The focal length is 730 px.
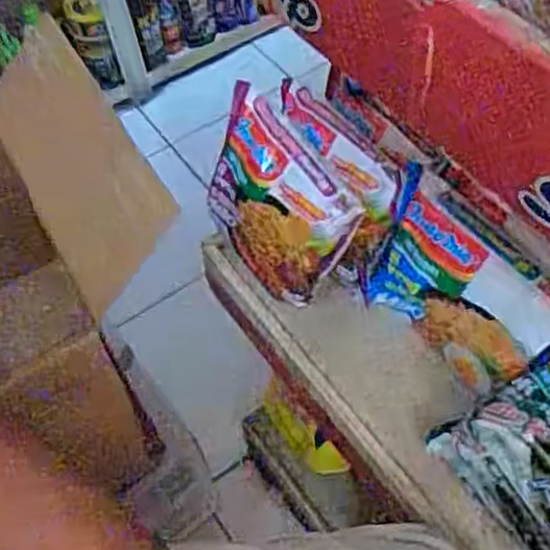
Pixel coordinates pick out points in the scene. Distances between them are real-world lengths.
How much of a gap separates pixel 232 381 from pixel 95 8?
0.711 meters

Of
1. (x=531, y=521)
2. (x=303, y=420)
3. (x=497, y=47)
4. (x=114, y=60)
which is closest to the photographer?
(x=497, y=47)

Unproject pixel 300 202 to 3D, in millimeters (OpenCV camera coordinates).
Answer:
(19, -56, 562)

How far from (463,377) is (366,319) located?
9.4 cm

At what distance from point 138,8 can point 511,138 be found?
1.367 meters

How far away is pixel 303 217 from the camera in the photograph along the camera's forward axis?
21.81 inches

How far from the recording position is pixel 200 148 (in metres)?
1.461

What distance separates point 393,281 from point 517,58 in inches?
15.26

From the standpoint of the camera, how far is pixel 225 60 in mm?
1503

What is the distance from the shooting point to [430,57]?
0.772 ft

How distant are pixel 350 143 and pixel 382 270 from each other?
10.6 centimetres

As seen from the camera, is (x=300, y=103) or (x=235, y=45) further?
(x=235, y=45)

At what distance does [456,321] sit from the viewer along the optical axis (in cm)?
54.9

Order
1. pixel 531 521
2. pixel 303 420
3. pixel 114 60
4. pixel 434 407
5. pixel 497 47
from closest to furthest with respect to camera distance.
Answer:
pixel 497 47 < pixel 531 521 < pixel 434 407 < pixel 303 420 < pixel 114 60

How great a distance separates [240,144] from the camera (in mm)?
600

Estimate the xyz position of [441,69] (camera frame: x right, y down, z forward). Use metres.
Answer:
(0.055, -0.067, 0.234)

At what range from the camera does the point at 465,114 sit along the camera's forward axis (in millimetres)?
240

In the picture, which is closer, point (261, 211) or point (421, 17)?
point (421, 17)

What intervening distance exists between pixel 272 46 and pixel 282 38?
28 mm

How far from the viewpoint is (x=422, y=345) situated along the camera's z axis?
578 millimetres

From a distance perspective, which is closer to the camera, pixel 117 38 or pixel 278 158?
pixel 278 158

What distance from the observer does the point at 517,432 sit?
1.618 ft

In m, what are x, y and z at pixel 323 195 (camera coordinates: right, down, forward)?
(0.037, -0.061, 0.554)
